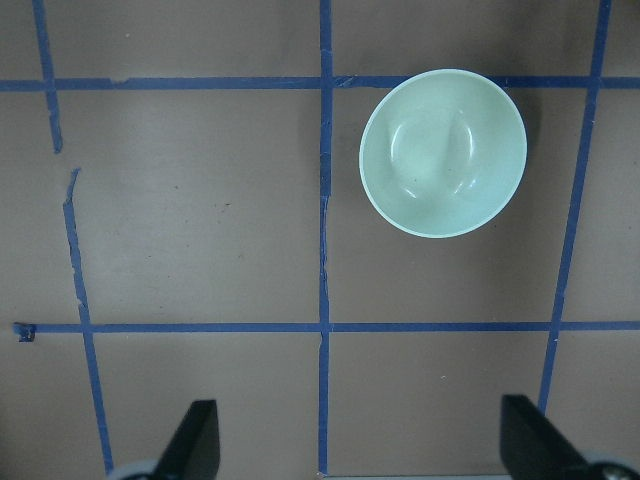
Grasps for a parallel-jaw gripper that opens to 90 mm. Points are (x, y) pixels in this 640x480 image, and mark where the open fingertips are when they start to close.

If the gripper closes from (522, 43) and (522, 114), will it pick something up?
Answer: No

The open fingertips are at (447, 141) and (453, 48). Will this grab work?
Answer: Yes

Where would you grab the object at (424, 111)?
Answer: [[446, 129], [480, 67]]

